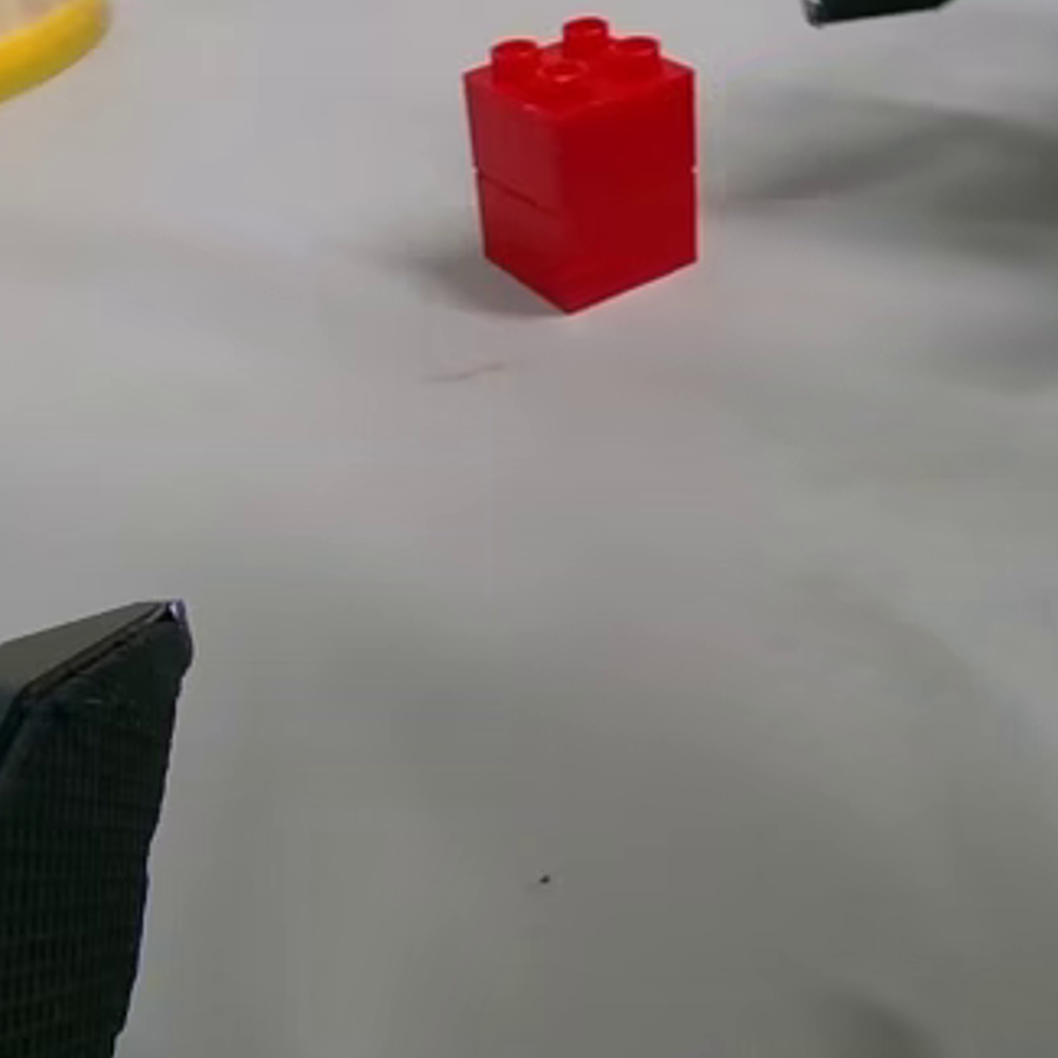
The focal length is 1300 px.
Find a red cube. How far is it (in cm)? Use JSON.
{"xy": [587, 170], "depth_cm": 21.5}
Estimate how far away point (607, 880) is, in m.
0.136
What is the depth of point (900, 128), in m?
0.270
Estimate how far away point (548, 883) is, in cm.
13.7
